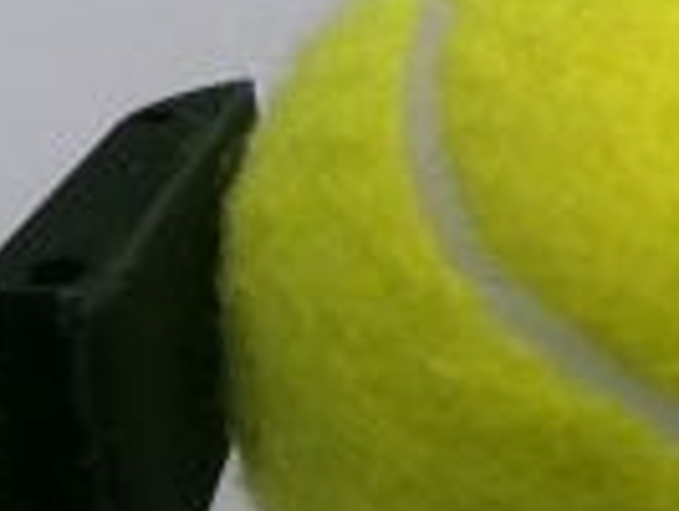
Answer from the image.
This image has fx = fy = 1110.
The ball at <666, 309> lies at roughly 5.1 cm from the camera.
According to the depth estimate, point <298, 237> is 6.5 cm from the camera.
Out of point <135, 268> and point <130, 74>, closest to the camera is point <135, 268>.
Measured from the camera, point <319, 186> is 6.4 cm away.
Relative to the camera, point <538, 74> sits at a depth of 5.7 cm.
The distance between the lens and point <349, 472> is 6.2 cm.
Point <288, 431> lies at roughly 6.7 cm from the camera.
